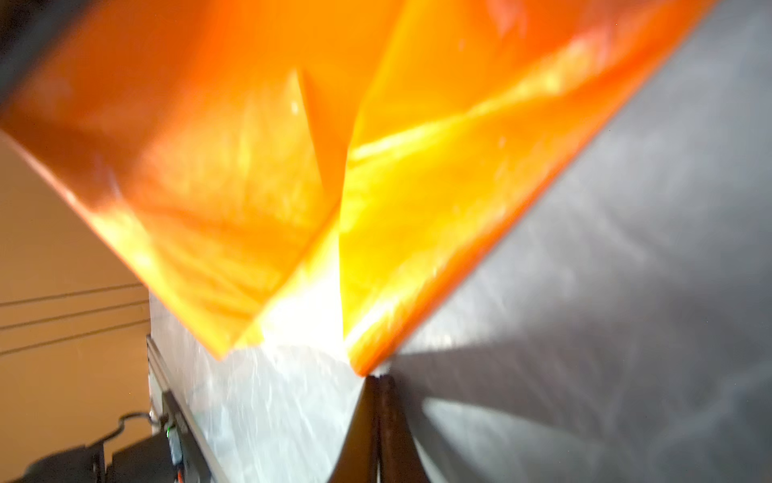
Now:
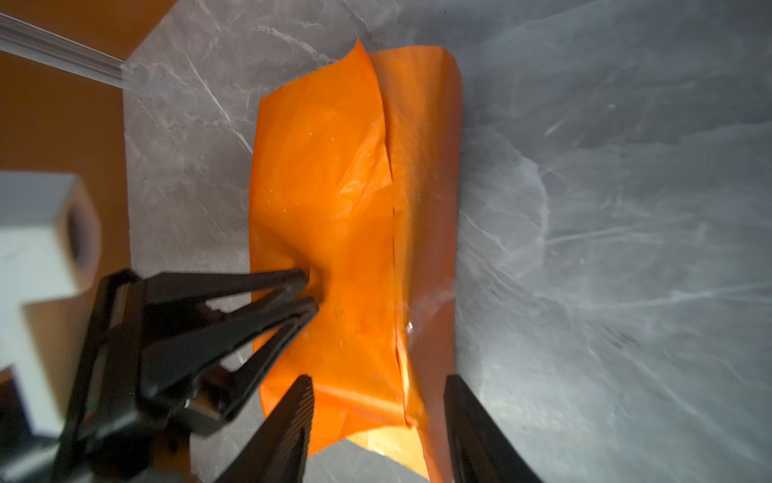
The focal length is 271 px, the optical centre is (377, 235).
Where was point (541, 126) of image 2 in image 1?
out of view
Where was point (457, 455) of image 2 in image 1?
on the gripper
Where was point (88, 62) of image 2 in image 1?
out of view
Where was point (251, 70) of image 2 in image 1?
out of view
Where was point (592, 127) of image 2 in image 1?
out of view
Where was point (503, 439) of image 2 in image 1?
on the gripper
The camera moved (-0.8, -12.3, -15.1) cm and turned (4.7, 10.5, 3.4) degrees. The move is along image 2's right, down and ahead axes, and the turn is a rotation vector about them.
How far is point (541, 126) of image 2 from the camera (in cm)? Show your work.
Match in image 1: out of view, so can't triangulate
Estimated depth: about 17.1 cm
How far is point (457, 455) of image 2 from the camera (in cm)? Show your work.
Match in image 1: it moves with the camera, so can't triangulate
Estimated depth: about 8.2 cm
